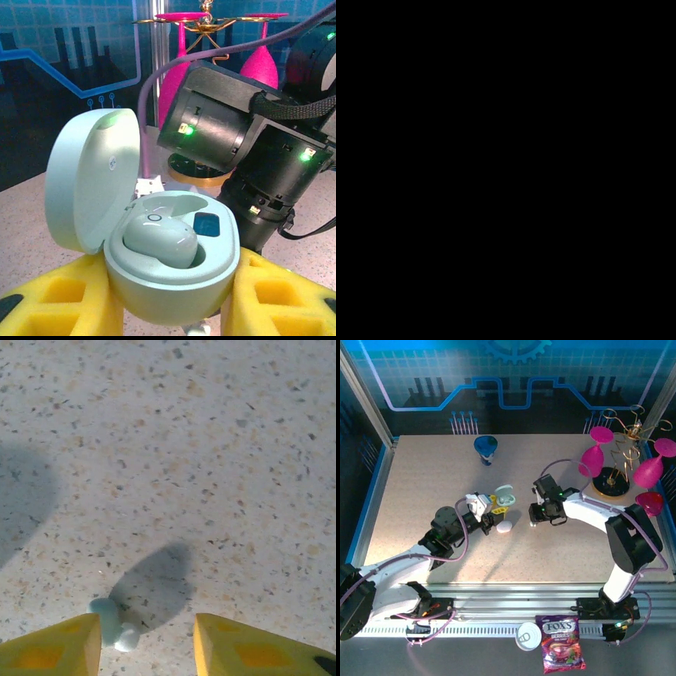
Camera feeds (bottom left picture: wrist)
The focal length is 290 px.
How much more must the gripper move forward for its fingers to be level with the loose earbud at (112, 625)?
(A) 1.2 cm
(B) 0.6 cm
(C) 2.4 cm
(C) 2.4 cm
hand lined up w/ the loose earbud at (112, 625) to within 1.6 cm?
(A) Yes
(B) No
(B) No
